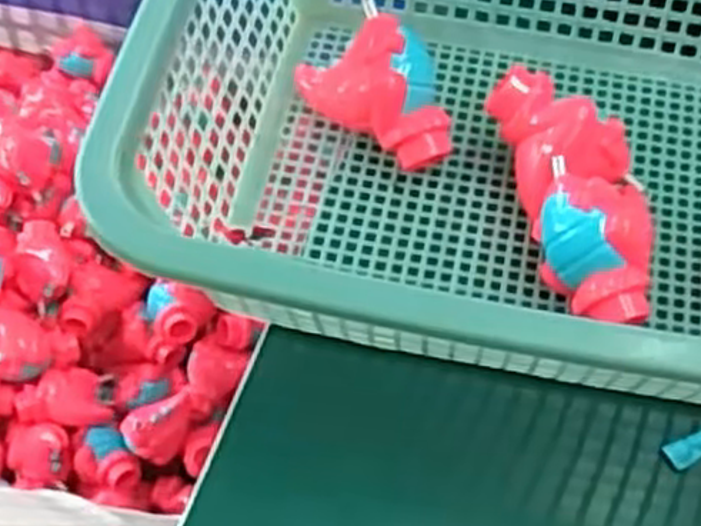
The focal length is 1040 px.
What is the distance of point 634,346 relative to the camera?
335 mm

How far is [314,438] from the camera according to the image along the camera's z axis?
424 mm

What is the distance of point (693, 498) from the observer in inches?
15.80

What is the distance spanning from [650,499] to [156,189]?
0.756ft

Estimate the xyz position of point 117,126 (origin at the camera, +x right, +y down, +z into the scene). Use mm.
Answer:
(-84, -49, 389)

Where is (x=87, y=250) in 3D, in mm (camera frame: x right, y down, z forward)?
(-221, -9, 902)

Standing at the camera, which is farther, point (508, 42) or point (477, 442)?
point (508, 42)

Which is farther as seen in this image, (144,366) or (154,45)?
(144,366)

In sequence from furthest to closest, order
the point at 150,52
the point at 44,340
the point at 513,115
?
the point at 44,340 > the point at 513,115 > the point at 150,52

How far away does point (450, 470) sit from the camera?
1.374 ft

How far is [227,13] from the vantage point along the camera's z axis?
1.553 feet

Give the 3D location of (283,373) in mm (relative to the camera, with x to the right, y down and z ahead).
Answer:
(-27, 46, 430)

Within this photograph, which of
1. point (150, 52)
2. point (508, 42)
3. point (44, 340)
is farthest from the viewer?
point (44, 340)

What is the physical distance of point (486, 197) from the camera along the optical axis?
19.32 inches

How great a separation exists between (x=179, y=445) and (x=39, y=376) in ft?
0.404

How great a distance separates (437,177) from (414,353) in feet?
0.340

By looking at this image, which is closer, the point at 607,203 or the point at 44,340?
the point at 607,203

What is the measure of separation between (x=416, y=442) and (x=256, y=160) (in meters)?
0.156

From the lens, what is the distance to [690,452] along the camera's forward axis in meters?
0.408

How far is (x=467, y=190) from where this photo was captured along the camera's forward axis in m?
0.492

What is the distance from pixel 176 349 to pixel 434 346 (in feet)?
1.619

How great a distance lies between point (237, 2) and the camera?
48.1 centimetres

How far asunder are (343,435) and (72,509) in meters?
0.146
